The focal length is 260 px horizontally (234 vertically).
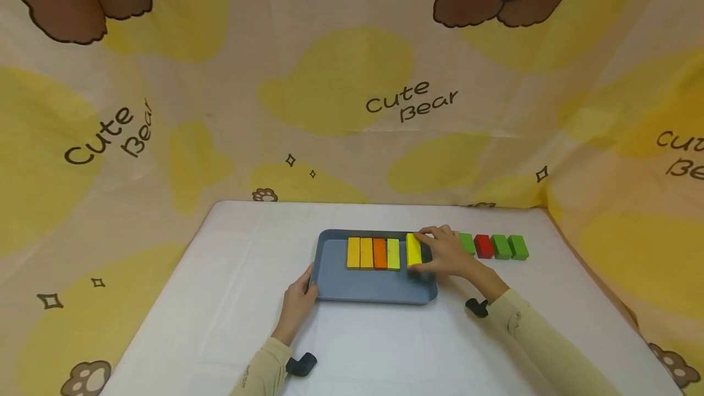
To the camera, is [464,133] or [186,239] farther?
[186,239]

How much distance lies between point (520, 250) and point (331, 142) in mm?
532

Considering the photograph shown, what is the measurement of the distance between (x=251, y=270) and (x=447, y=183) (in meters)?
0.544

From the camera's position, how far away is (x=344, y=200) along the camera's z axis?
776mm

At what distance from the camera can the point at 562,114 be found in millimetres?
543

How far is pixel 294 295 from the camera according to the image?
20.28 inches

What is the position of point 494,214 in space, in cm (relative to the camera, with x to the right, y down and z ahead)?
(38.9, 5.4, 73.0)

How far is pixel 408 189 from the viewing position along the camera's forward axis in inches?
28.02

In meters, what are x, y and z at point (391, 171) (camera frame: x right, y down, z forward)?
(0.092, -0.075, 0.672)

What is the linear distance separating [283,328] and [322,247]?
23.4 cm

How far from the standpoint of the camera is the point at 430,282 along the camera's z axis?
588 millimetres

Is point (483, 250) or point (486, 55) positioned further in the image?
point (483, 250)

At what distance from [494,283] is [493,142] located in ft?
1.099

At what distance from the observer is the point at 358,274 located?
0.602 m

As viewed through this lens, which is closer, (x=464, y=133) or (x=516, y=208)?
(x=464, y=133)

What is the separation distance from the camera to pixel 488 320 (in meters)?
0.493

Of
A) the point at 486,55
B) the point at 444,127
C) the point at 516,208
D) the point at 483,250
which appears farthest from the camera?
the point at 516,208

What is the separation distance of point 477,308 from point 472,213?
0.318m

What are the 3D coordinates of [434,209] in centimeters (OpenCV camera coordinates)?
(23.1, 3.9, 76.4)

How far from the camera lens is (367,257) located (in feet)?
2.055

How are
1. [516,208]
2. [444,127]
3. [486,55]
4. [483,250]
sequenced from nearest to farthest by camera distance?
[486,55] < [444,127] < [483,250] < [516,208]

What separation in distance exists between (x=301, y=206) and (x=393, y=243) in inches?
11.52

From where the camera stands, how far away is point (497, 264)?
621mm
